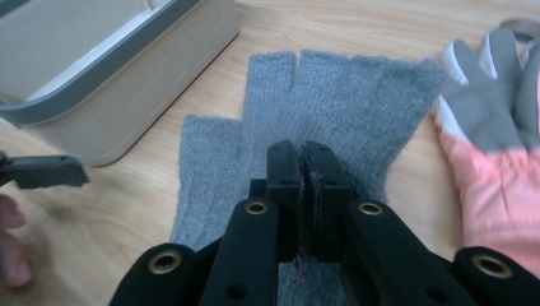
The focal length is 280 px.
- What's the distance to the point at (339, 262) from the camera position? Report lengths in m. Number only.
= 0.078
- From the camera, how far is the point at (78, 180)? Report lengths in m. Number only.
= 0.187
- I'm trying to tell which is farther from the camera, the point at (31, 129) or the point at (503, 46).
= point at (503, 46)
- For this photo, is the point at (490, 117) or the point at (29, 205) closer to the camera?
= point at (490, 117)
- How far away from the viewer does the point at (237, 84) sit? Report lengths in m. Number only.
= 0.302
